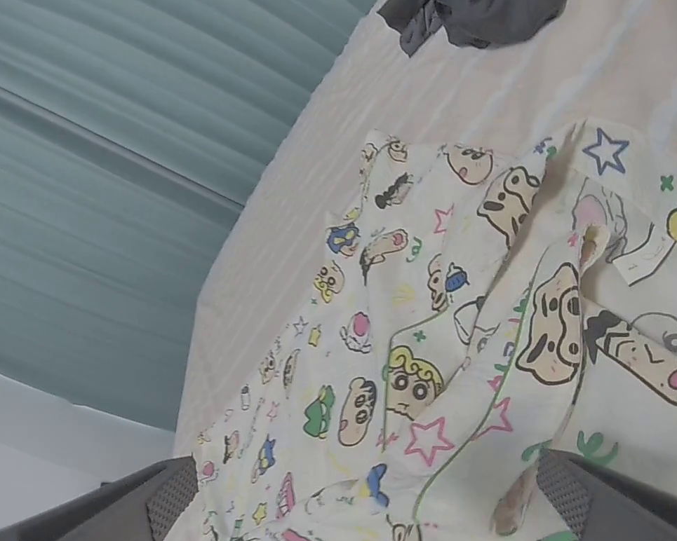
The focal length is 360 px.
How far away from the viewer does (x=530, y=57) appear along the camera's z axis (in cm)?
25.3

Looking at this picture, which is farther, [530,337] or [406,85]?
[406,85]

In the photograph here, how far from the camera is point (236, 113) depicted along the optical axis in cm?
141.0

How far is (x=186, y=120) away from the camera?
1377mm

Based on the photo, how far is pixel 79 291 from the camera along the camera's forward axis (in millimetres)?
1632

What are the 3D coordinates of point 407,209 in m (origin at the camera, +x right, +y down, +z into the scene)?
(0.058, -0.052, 0.301)

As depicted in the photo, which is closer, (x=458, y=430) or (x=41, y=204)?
(x=458, y=430)

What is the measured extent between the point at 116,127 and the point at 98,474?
6.116 feet

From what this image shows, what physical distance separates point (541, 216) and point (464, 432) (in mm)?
122

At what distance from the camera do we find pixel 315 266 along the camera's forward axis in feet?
1.527

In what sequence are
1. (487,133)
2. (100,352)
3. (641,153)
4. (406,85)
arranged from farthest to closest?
(100,352) → (406,85) → (487,133) → (641,153)

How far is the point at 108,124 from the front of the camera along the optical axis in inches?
51.08

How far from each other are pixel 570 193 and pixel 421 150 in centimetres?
18.0

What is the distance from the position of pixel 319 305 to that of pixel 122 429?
7.700 ft

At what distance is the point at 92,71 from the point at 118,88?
13.5cm

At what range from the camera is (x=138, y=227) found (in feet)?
5.104

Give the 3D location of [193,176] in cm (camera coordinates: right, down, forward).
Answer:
(-62.3, -40.2, 149.0)

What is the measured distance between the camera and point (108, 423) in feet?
6.538

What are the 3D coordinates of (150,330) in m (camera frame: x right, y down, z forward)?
(-1.029, 0.321, 1.852)

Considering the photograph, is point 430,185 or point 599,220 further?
point 430,185

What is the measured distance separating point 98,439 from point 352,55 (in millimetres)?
2406

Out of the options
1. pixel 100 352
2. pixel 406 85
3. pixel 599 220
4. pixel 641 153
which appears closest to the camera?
pixel 641 153

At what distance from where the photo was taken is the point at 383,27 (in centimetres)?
74.1
